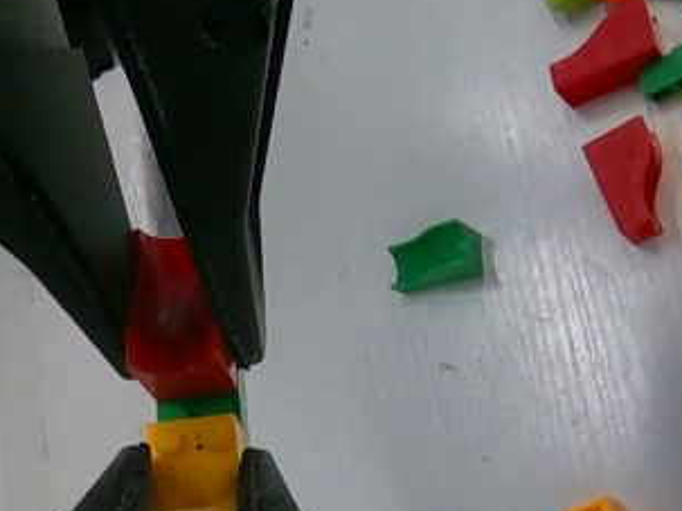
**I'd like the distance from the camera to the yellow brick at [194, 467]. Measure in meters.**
0.141 m

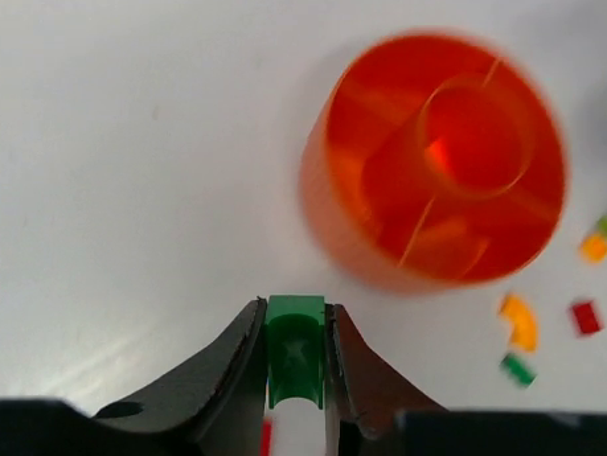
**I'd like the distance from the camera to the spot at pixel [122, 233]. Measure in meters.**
0.330 m

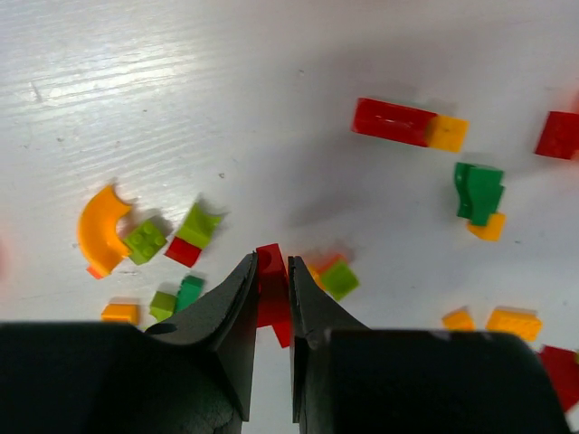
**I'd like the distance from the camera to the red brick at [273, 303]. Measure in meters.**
0.141 m

